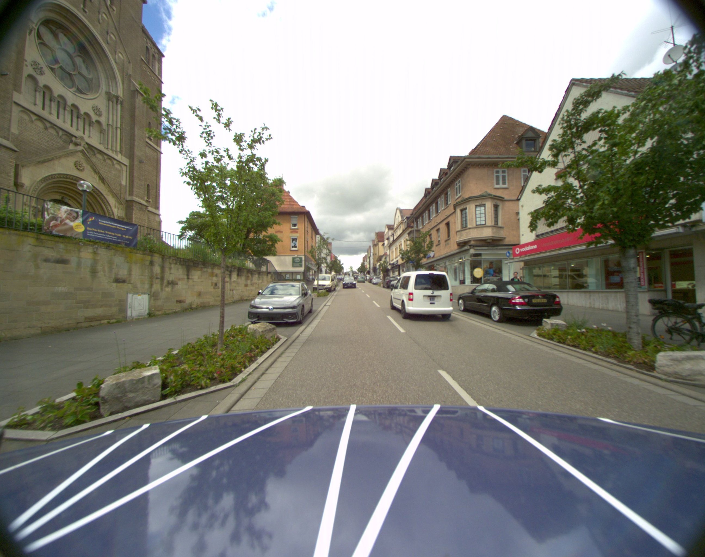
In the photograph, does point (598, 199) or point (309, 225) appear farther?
point (309, 225)

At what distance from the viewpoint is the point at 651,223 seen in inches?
187

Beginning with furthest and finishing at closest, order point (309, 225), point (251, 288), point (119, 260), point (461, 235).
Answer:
point (309, 225) → point (461, 235) → point (251, 288) → point (119, 260)

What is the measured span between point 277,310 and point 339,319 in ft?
10.1

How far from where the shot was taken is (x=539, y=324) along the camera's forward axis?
8.38m

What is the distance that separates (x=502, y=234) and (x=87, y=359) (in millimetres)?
22198

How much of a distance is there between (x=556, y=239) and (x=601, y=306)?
3408 mm

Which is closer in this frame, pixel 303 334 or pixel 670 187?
pixel 670 187

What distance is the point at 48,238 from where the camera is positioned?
663cm

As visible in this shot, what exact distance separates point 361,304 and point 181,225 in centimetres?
1761

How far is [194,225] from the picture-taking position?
20.1m

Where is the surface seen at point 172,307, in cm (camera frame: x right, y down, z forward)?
(-757, 109, 1033)

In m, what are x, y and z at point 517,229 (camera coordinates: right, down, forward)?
(12.42, -3.96, 18.81)

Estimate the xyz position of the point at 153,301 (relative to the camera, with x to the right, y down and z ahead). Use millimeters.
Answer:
(-7689, 778, 9490)

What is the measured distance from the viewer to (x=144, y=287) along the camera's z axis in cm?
911

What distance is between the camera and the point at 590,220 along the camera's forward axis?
5032mm

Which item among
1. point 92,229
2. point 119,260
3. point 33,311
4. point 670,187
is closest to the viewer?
point 670,187

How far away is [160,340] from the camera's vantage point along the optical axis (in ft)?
21.8

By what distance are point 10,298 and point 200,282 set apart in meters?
6.17

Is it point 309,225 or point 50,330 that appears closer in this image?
point 50,330

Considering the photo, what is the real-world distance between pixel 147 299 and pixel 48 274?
291 centimetres

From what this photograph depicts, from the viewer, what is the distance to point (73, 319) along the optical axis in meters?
7.03

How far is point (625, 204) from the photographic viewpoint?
523cm
